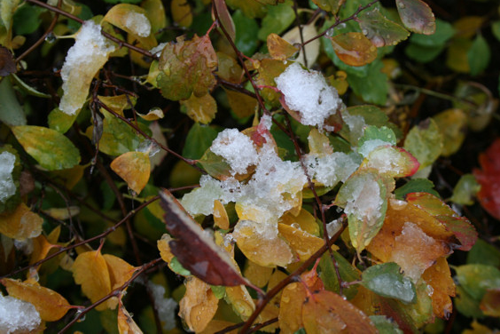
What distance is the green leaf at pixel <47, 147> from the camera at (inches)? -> 9.4 in.
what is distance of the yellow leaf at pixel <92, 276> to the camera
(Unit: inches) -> 9.4 in.
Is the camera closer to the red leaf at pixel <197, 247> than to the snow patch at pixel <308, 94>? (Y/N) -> Y.
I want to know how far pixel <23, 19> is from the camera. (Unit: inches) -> 10.2 in.
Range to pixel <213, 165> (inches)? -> 8.7 in.
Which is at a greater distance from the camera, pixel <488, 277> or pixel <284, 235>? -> Pixel <488, 277>.
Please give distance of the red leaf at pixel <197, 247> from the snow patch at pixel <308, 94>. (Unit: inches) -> 3.0 in.
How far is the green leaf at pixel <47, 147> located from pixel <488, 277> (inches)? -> 7.8 in.
